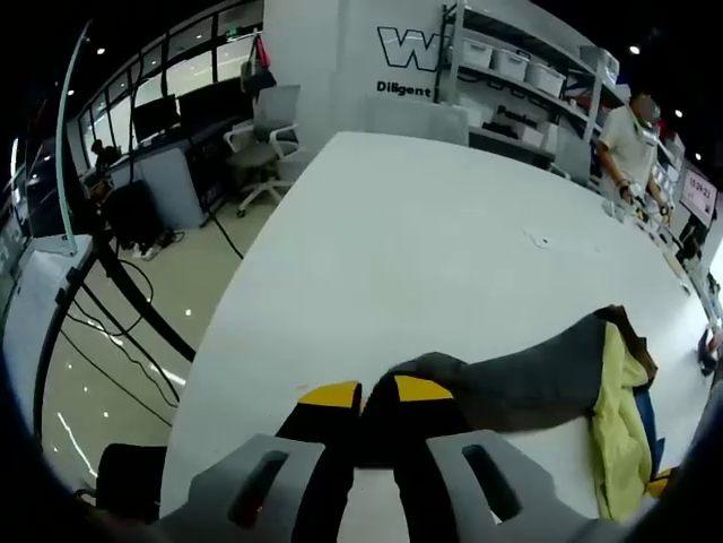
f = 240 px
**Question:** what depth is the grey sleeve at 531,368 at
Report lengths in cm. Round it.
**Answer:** 18 cm

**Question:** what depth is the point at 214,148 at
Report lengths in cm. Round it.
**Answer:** 141 cm

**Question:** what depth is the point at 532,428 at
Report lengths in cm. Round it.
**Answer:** 14 cm

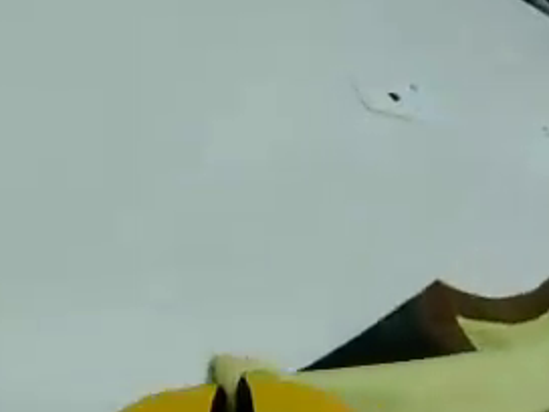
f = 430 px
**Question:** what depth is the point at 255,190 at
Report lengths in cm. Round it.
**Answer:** 21 cm

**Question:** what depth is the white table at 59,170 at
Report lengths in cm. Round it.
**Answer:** 18 cm

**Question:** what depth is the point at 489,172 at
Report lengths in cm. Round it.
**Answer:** 30 cm

